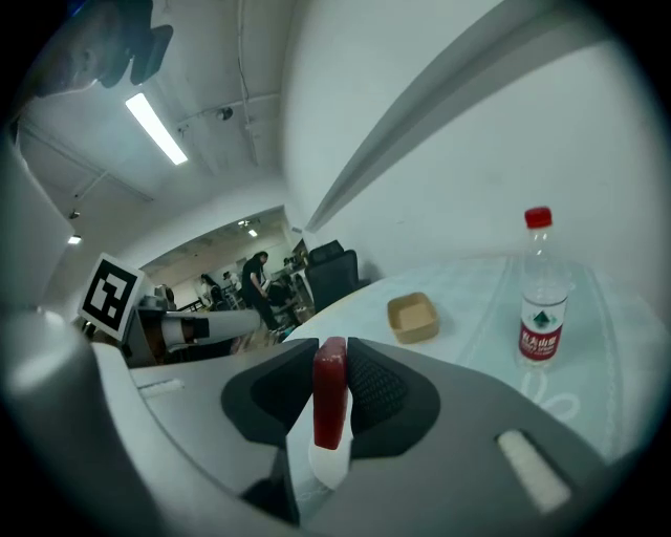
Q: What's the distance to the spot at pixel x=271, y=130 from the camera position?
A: Depth: 191.1 cm.
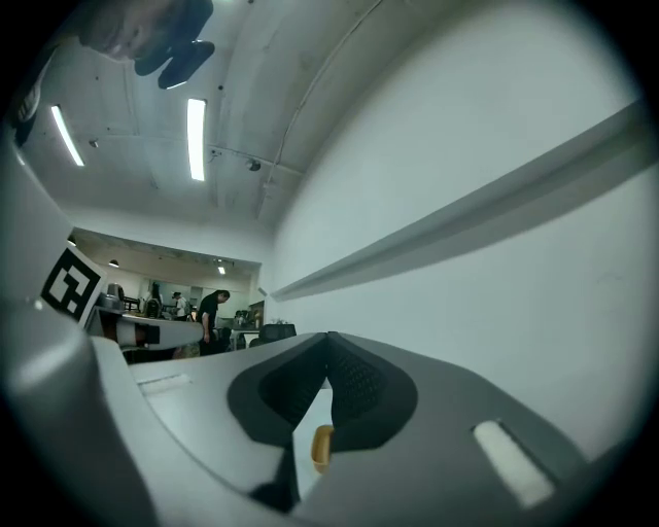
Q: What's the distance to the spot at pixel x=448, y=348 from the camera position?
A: Depth: 52.3 cm.
